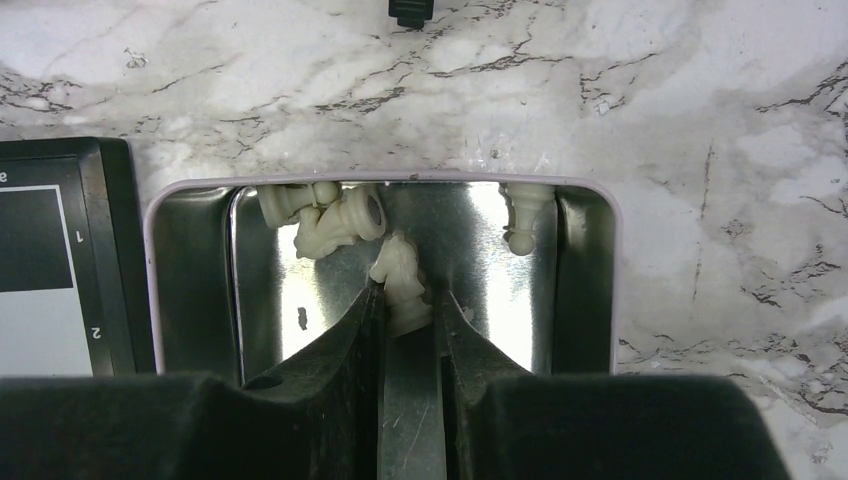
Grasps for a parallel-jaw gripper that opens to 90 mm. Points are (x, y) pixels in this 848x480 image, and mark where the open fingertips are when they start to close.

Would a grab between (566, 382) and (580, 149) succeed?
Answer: Yes

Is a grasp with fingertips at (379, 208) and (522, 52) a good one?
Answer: No

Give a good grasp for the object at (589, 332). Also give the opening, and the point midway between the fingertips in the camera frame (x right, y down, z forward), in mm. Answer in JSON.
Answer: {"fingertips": [[492, 231], [648, 229]], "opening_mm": 48, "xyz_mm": [44, -4, 132]}

